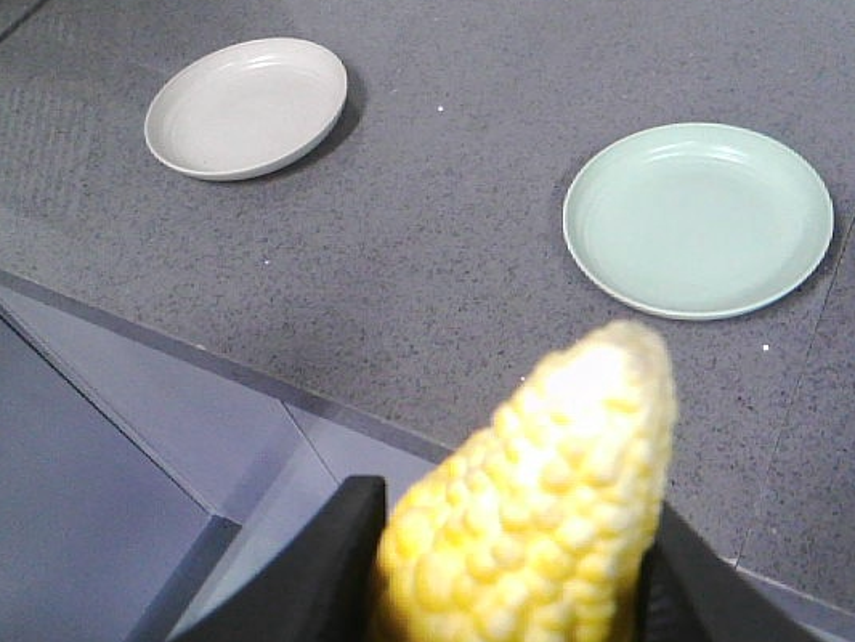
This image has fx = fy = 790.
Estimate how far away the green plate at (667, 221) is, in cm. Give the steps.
Real size ≈ 19.3 cm
Edges: (563, 221), (833, 221)
Apparent size = 833 − 563 = 270 px
Depth = focal length × real size ÷ apparent size = 790 × 19.3 ÷ 270 = 56.5 cm
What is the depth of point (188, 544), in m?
1.31
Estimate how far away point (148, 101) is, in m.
0.83
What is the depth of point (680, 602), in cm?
8.4
